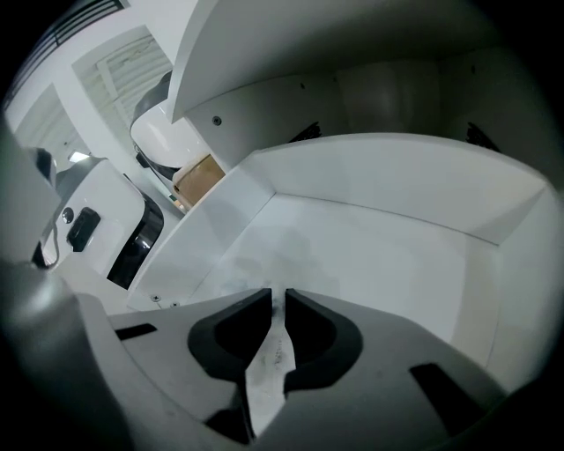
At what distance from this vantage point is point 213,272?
17.2 centimetres

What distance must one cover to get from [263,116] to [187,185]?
8.04 inches

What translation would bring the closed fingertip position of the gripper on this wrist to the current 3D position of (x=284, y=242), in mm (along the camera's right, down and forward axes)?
(10, -31, 45)

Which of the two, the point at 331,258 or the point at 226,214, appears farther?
the point at 226,214

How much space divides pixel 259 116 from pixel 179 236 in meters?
0.224

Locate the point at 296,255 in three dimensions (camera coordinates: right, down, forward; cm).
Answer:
(1.5, 3.3, 13.5)

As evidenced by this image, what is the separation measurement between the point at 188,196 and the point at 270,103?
0.248 metres

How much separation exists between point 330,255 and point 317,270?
0.74 inches

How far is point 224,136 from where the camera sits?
16.8cm

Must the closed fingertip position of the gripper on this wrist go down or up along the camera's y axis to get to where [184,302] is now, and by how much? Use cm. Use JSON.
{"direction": "down", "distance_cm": 6.5}

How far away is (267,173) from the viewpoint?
7.66 inches

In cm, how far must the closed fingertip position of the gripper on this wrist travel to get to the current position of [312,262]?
4.3

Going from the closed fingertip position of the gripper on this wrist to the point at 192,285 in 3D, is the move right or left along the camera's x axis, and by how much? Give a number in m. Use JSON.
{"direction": "left", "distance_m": 0.121}

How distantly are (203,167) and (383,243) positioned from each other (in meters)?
0.331

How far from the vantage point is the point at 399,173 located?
0.080 m

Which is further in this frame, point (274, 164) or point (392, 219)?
point (274, 164)

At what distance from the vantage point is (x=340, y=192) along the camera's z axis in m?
0.136

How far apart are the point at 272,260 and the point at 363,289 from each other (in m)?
0.093

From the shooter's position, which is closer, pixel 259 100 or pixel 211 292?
pixel 211 292

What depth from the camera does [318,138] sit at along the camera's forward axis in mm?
114

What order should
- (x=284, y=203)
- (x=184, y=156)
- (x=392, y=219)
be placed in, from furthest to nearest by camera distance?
(x=184, y=156) → (x=284, y=203) → (x=392, y=219)

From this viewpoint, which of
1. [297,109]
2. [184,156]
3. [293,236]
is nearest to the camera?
[293,236]

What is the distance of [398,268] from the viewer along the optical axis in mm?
83

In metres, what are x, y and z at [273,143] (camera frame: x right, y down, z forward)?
(-0.015, -0.152, 0.227)

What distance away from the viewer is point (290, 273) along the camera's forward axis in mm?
125

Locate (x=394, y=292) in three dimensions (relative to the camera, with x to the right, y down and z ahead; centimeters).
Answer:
(8.5, 5.1, 7.5)

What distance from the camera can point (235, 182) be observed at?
178 millimetres
